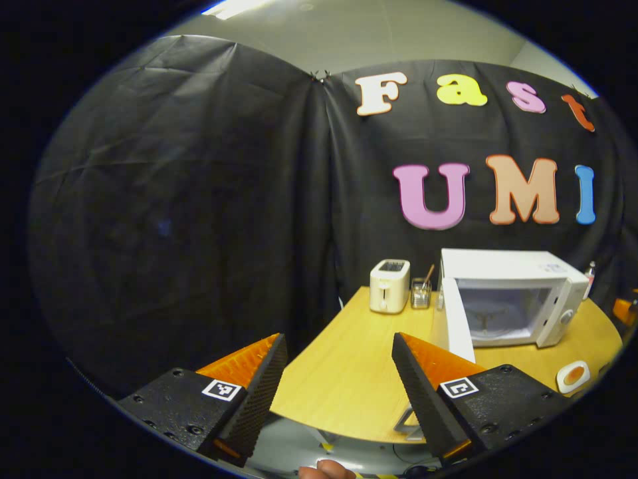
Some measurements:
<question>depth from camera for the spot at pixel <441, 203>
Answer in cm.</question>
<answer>73.6</answer>
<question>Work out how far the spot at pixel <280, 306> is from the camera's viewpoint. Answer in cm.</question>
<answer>73.2</answer>
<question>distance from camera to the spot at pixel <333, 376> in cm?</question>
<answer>40.2</answer>
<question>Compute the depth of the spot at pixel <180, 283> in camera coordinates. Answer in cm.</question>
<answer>44.9</answer>
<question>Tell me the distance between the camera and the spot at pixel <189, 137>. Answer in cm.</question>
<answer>43.0</answer>
